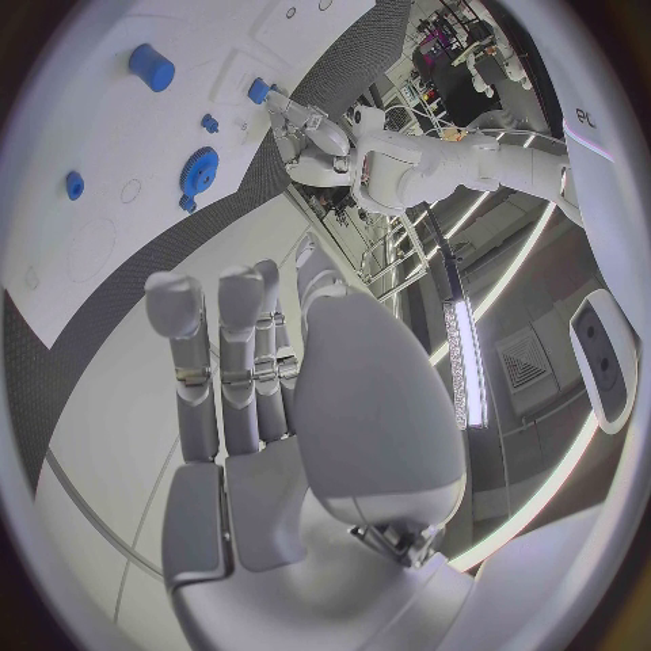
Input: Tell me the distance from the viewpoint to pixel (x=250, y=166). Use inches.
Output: 12.5 in
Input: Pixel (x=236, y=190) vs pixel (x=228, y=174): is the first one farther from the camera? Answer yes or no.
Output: Yes
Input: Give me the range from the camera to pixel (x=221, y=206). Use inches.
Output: 13.9 in
